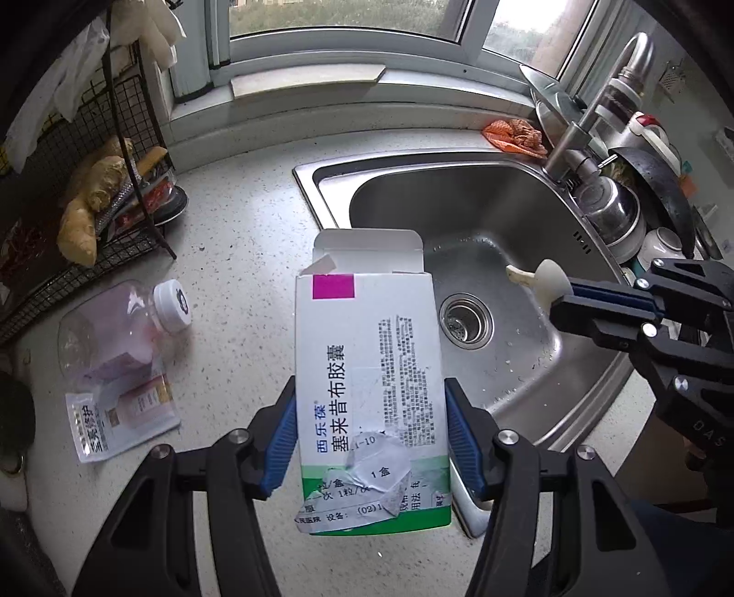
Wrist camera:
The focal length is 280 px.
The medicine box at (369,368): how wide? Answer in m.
0.055
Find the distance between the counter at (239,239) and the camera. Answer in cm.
24.1
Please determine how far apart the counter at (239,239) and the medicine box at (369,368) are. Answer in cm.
20.8
